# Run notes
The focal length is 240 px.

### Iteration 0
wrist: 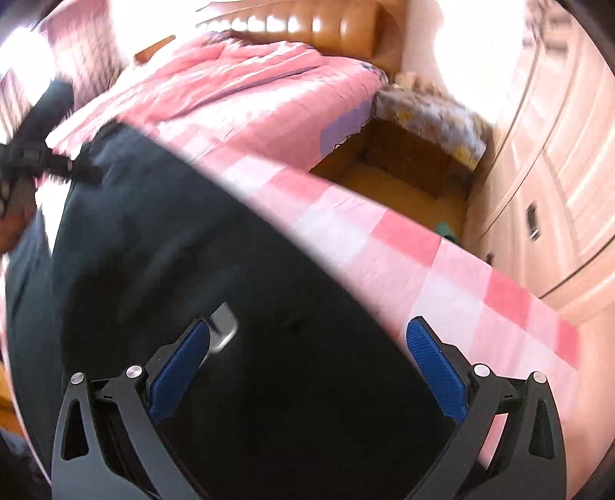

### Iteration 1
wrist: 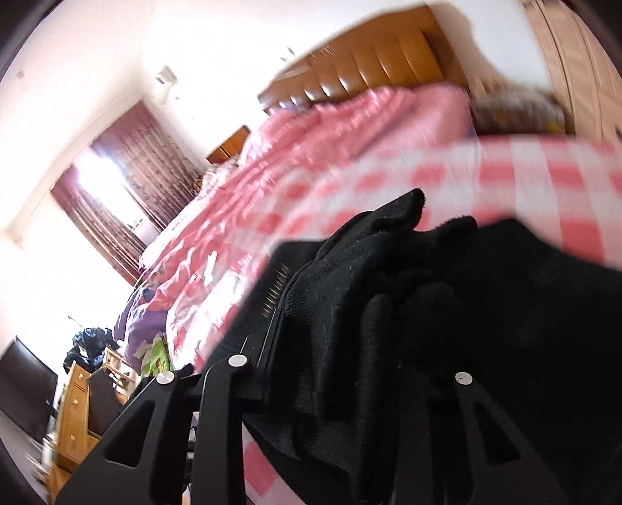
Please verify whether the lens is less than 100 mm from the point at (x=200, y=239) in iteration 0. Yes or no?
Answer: No
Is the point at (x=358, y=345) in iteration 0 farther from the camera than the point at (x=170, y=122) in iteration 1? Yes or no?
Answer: No
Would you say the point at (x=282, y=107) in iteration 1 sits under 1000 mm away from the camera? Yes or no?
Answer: No
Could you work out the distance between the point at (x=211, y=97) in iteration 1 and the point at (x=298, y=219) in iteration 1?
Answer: About 3037 mm
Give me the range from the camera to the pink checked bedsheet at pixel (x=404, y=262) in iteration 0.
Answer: About 186 mm
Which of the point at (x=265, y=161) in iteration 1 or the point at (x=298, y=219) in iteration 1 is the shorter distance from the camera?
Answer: The point at (x=298, y=219) in iteration 1
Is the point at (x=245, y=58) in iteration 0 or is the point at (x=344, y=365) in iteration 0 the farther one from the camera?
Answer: The point at (x=245, y=58) in iteration 0
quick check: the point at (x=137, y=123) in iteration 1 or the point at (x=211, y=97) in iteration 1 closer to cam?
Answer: The point at (x=211, y=97) in iteration 1
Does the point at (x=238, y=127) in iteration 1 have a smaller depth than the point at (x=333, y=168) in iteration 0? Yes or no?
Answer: No
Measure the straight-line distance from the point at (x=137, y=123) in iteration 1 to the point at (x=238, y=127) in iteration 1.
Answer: About 2227 mm
